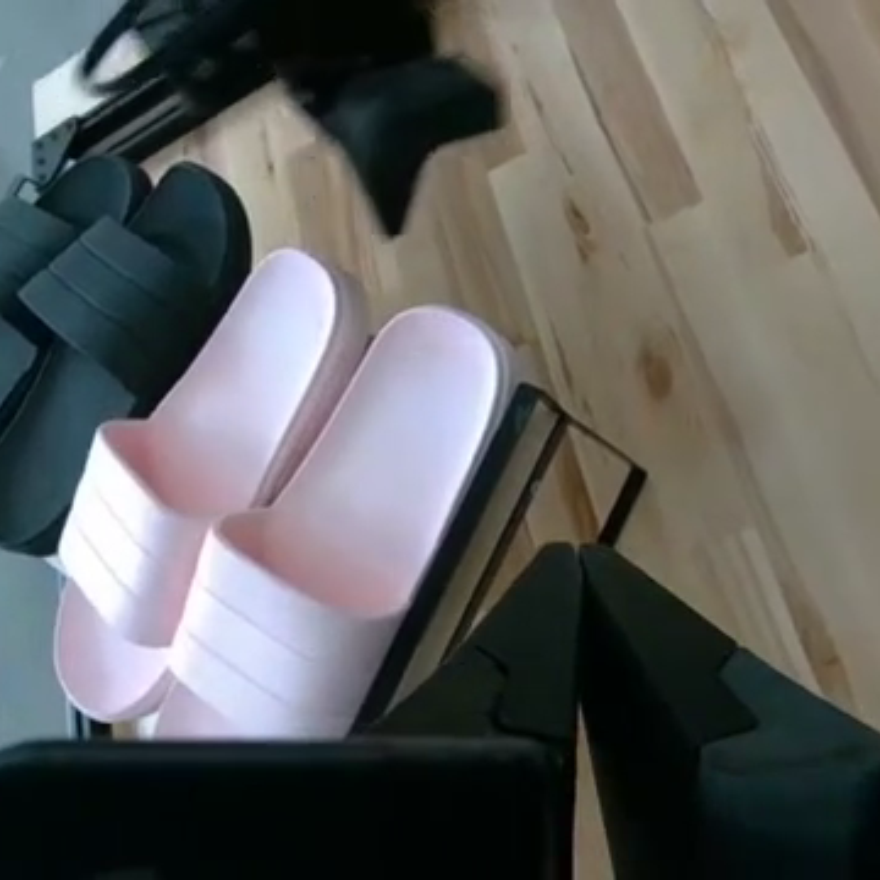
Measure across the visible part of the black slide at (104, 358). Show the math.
Real span: about 9.2 cm
Edges: (20, 297), (160, 399)
Apparent span = sqrt((160 - 20)^2 + (399 - 297)^2) = 173 px
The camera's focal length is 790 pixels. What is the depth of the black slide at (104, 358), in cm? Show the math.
Depth = focal length * real span / apparent span = 790 * 9.2 / 173 = 42.0 cm
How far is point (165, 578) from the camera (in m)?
0.36
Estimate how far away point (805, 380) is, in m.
0.46
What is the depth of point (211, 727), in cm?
34.7
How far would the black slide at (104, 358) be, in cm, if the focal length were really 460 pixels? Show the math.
Depth = focal length * real span / apparent span = 460 * 9.2 / 173 = 24.5 cm
